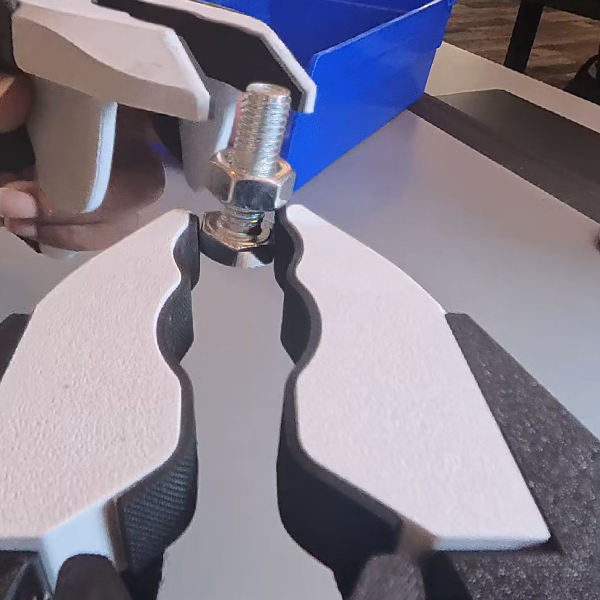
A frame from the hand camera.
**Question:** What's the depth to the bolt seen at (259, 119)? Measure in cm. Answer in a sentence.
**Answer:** The distance from the camera to the bolt seen at (259, 119) is 11.0 cm.

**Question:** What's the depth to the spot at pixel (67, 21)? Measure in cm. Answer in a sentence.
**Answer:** The distance from the camera to the spot at pixel (67, 21) is 12.7 cm.

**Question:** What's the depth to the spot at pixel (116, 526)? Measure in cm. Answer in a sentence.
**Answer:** The distance from the camera to the spot at pixel (116, 526) is 6.7 cm.

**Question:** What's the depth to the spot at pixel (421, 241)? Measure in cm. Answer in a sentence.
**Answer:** The distance from the camera to the spot at pixel (421, 241) is 38.1 cm.

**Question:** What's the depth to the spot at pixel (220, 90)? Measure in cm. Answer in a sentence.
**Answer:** The distance from the camera to the spot at pixel (220, 90) is 16.6 cm.

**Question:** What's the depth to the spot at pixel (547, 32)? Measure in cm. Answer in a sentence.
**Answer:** The distance from the camera to the spot at pixel (547, 32) is 388.3 cm.

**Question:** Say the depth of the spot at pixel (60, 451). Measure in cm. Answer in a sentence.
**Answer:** Relative to the camera, the spot at pixel (60, 451) sits at a depth of 7.1 cm.

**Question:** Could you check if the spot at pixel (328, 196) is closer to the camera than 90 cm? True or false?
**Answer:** true

